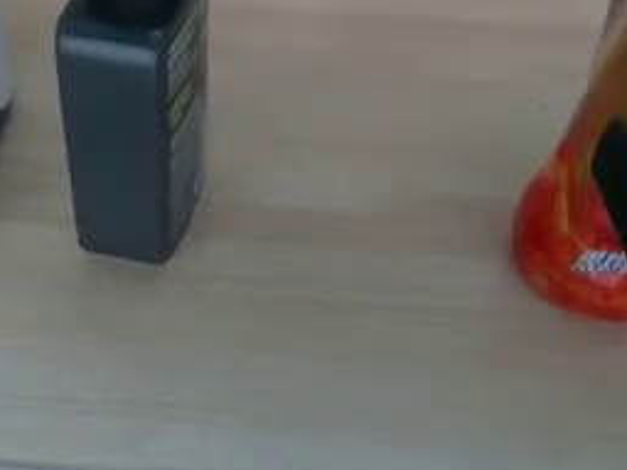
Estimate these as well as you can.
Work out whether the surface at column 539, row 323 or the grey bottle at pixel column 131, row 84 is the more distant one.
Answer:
surface at column 539, row 323
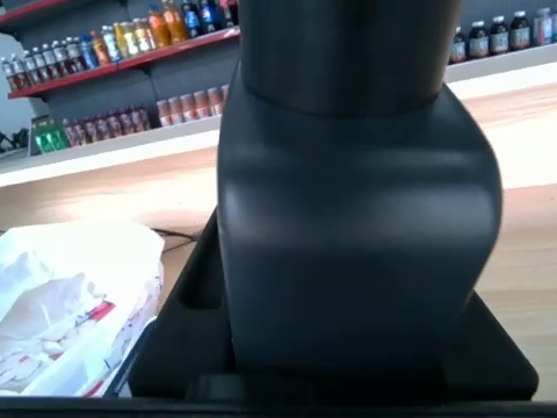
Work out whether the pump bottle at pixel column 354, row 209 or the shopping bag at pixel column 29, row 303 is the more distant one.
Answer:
shopping bag
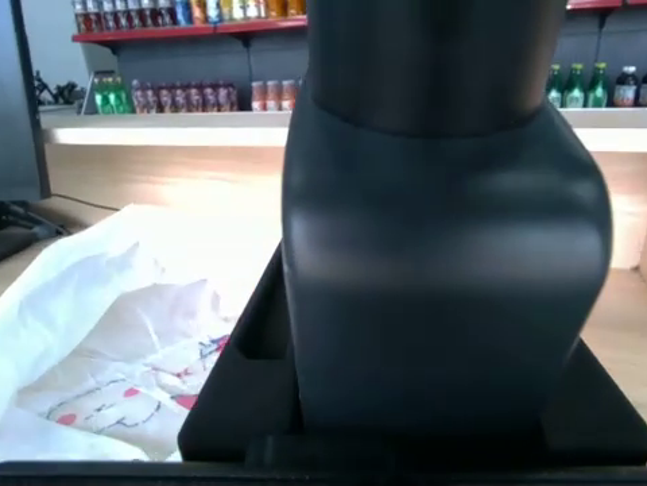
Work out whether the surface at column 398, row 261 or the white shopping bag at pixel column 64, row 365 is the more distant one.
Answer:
white shopping bag at pixel column 64, row 365
